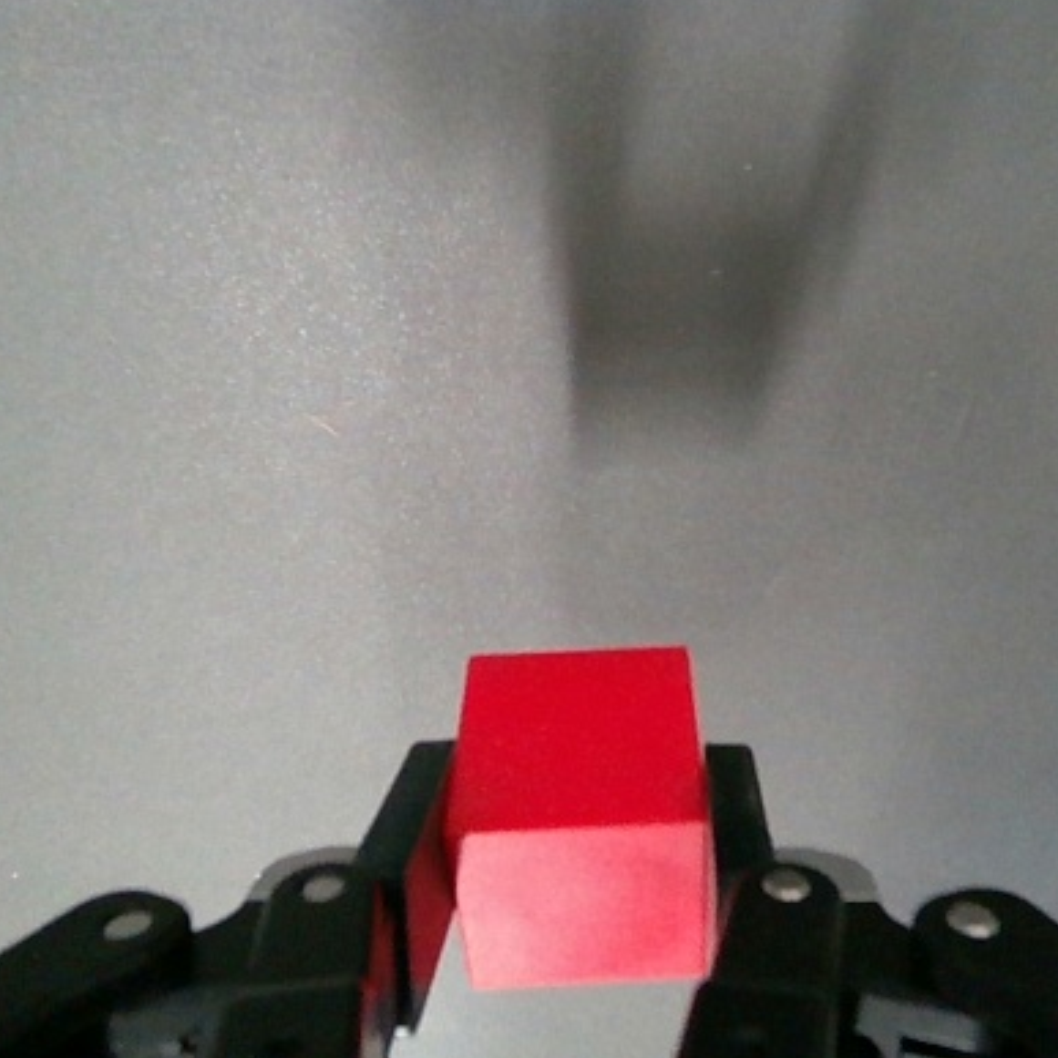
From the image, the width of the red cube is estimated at 0.033 metres.
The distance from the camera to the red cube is 0.137 metres.
